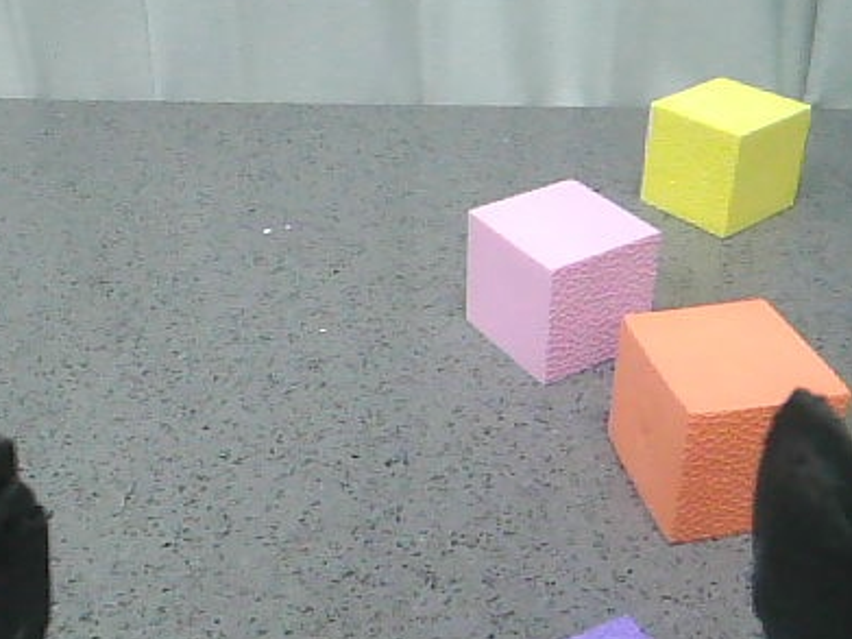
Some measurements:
Would rotating the camera to the right push the orange foam cube @ (x=704, y=371) further from the centre of view?
=> no
If this photo were printed as a transparency, would the orange foam cube @ (x=704, y=371) appear on the left or right when viewed face-down?
=> left
After a quarter turn clockwise of the image, which of the orange foam cube @ (x=704, y=371) or the top block @ (x=724, y=142) lies closer to the left edge?
=> the orange foam cube
